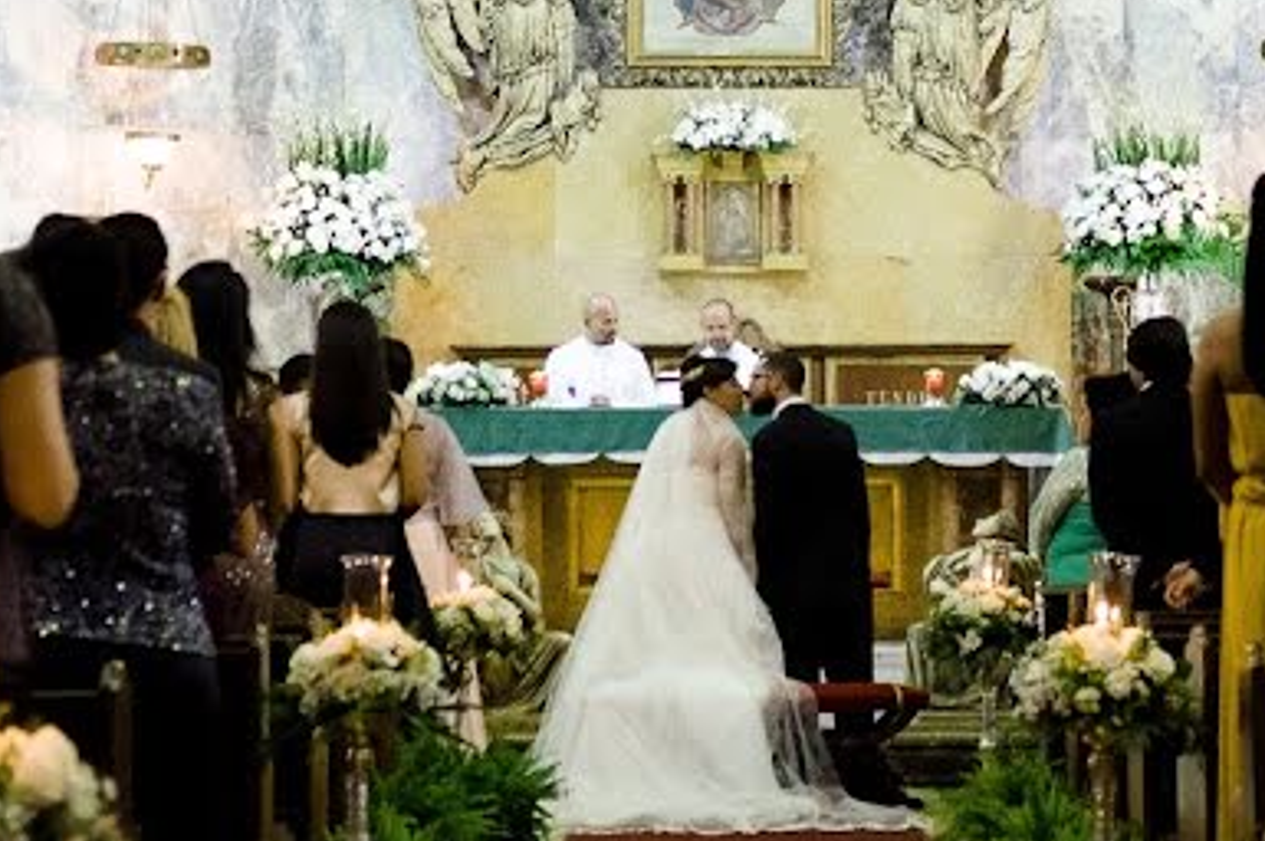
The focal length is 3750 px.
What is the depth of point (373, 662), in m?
7.895
